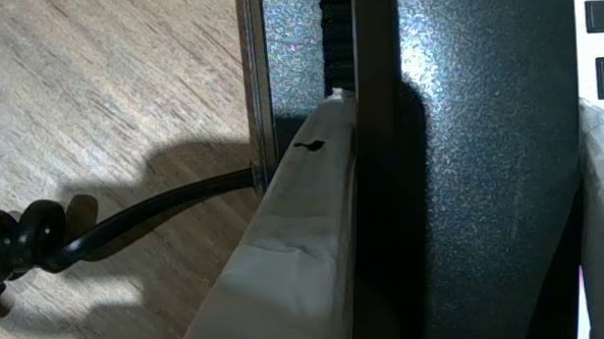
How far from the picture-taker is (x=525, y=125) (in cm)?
9.0

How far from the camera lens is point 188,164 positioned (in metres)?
0.179

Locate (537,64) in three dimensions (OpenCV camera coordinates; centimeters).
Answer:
(3.3, -1.5, 9.0)

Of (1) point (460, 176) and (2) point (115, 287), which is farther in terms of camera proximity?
(2) point (115, 287)

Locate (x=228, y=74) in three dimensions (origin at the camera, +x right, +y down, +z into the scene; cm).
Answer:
(-1.9, -2.6, 18.1)

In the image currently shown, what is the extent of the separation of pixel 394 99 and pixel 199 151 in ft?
0.323

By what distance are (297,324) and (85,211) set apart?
0.392ft

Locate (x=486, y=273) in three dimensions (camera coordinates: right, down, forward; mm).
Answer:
(26, 15, 91)

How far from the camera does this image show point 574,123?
0.090 m

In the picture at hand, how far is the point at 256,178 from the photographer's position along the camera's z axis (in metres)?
0.171

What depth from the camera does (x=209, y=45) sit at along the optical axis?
0.594 feet

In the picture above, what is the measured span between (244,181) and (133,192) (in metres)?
0.028

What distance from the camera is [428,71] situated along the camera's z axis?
3.52 inches

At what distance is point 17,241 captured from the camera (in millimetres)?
158

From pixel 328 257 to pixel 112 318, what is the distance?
0.113 metres

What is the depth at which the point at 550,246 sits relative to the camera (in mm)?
90

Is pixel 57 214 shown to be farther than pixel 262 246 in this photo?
Yes

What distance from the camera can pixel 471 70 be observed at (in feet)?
0.294

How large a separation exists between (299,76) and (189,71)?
4.4cm

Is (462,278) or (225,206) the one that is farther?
(225,206)
